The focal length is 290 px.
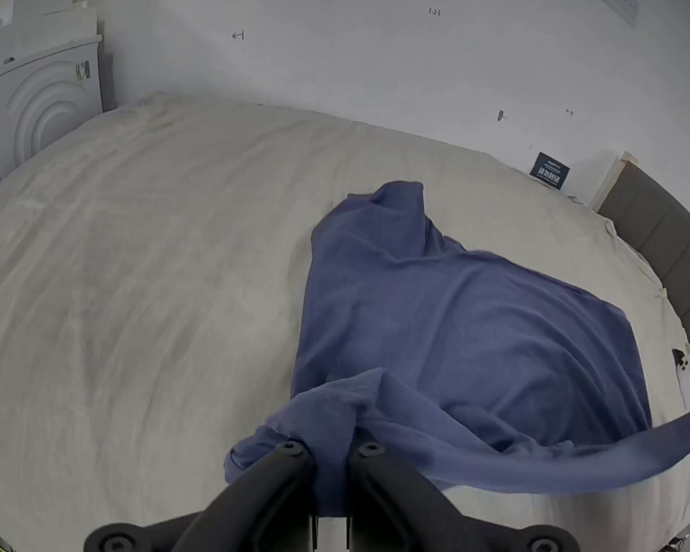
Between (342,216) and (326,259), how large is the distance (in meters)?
0.088

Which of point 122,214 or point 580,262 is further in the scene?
point 580,262

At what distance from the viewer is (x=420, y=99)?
2.934 feet

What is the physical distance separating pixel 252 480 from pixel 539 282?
1.622 ft

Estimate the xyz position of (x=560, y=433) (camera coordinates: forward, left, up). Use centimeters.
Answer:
(23.1, -24.3, -16.7)

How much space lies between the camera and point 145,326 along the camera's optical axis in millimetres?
227

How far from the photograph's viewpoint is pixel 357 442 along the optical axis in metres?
0.092

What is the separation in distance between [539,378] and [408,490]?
30.5cm

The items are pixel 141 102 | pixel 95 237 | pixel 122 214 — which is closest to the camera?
pixel 95 237

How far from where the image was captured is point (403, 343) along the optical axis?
0.873ft

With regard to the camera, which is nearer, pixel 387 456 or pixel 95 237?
pixel 387 456

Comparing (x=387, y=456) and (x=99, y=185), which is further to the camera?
(x=99, y=185)

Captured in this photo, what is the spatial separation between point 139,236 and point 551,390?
0.535 metres

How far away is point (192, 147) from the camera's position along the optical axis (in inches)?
20.09

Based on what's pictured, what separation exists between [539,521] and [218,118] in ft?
3.300

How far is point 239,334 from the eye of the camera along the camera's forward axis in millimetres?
246

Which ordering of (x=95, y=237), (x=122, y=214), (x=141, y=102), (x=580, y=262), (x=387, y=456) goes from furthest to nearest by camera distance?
(x=141, y=102) → (x=580, y=262) → (x=122, y=214) → (x=95, y=237) → (x=387, y=456)

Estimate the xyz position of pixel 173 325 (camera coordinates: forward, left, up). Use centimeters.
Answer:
(23.6, 15.9, -4.4)

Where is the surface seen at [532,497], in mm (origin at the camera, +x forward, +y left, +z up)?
(184, -186, -206)

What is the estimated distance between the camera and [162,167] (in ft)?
1.423

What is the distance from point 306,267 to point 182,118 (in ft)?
2.283

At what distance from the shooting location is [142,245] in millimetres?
296

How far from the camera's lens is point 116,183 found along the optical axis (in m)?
0.381
